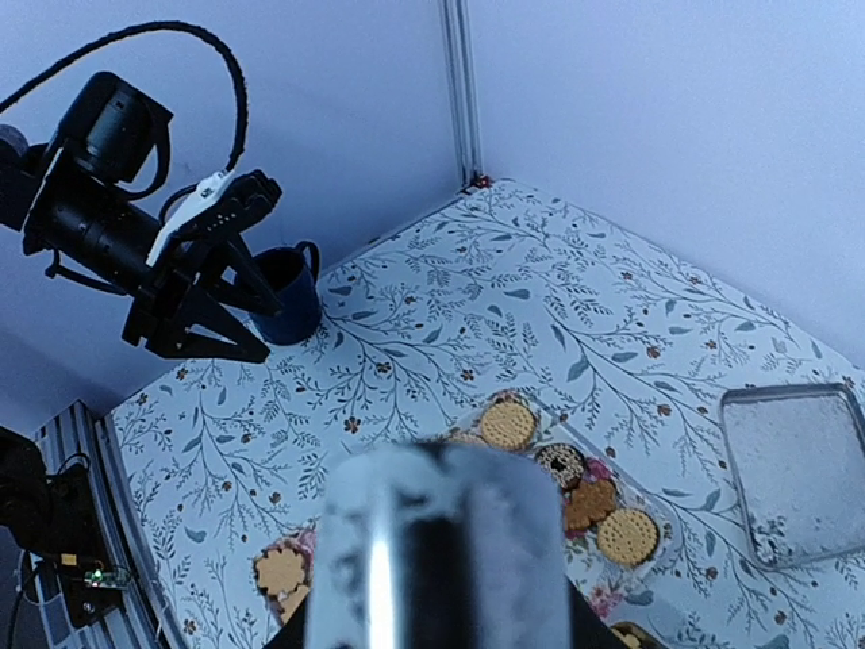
Prompt: Which way, right or left, should the robot turn its wrist to bring the floral tray near (602, 580) to the middle of the picture?
Response: Right.

Prompt: If the image were flipped top to bottom before planning, on which side, left or right, would the floral tray near (602, 580) appear?
Response: Right.

